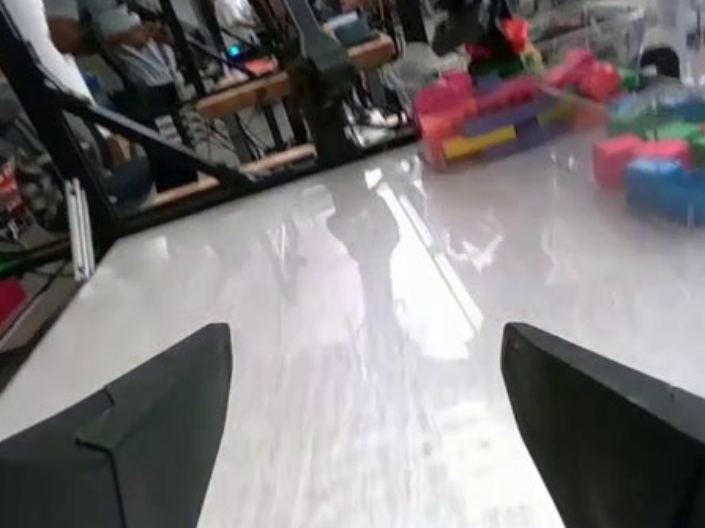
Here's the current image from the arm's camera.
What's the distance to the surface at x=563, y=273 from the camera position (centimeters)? 36.8 cm.
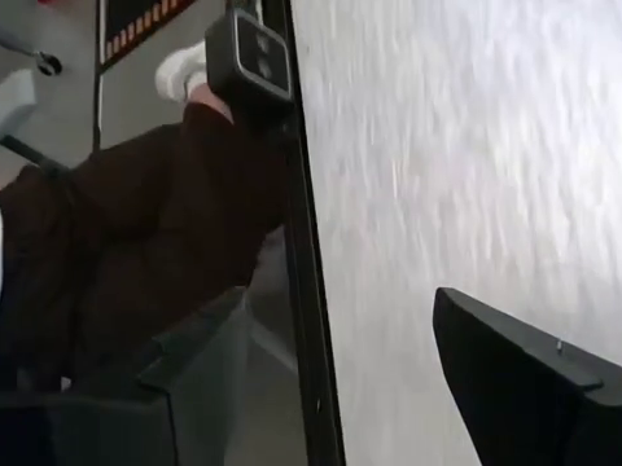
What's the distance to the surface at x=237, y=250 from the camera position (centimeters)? 52.9 cm.
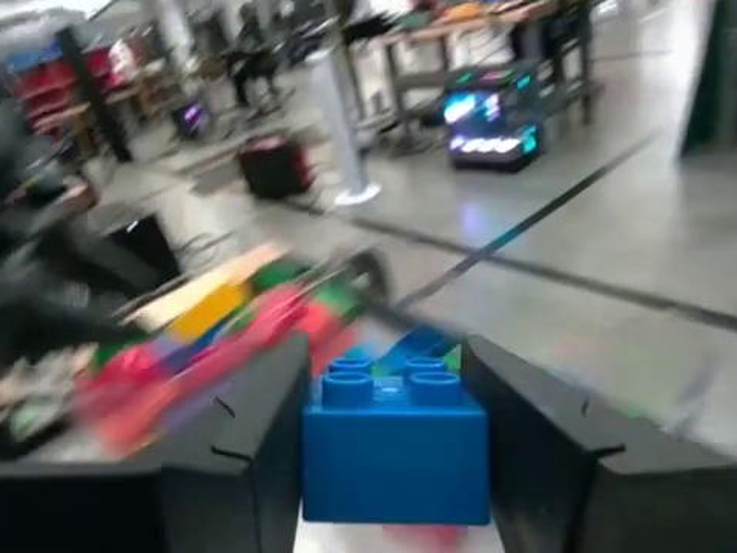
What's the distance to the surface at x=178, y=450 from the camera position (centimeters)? 5.7 cm.
